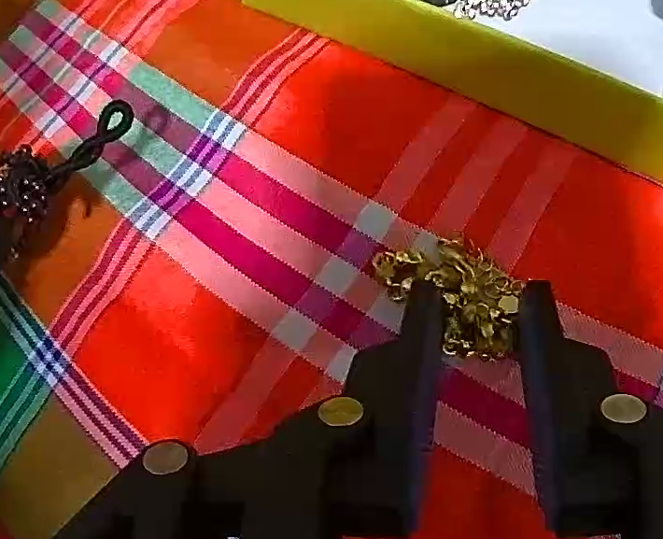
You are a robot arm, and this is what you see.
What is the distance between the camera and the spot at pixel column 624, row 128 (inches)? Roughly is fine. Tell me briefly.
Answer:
Looking through the camera, the spot at pixel column 624, row 128 is about 5 inches away.
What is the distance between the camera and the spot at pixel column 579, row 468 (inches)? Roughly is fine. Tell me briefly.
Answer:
Looking through the camera, the spot at pixel column 579, row 468 is about 3 inches away.
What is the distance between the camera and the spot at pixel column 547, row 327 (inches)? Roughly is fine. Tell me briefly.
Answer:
Looking through the camera, the spot at pixel column 547, row 327 is about 4 inches away.
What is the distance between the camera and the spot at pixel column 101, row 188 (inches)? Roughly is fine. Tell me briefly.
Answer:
Looking through the camera, the spot at pixel column 101, row 188 is about 7 inches away.
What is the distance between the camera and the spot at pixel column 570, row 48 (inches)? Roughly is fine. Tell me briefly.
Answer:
Looking through the camera, the spot at pixel column 570, row 48 is about 6 inches away.
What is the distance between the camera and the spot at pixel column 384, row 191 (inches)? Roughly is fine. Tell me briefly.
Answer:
Looking through the camera, the spot at pixel column 384, row 191 is about 6 inches away.
